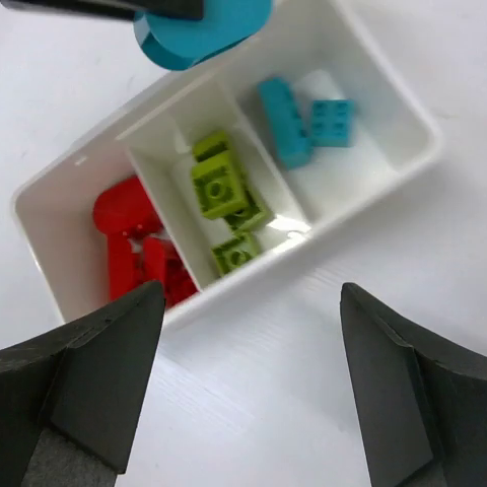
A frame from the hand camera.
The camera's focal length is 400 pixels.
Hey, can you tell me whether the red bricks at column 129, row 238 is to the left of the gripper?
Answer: yes
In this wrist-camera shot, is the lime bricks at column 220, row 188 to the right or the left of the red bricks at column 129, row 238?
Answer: right
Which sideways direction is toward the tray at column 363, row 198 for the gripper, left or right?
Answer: right
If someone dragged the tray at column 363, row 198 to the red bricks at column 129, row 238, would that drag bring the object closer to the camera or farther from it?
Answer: farther
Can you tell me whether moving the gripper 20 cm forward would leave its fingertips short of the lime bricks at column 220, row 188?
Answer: no
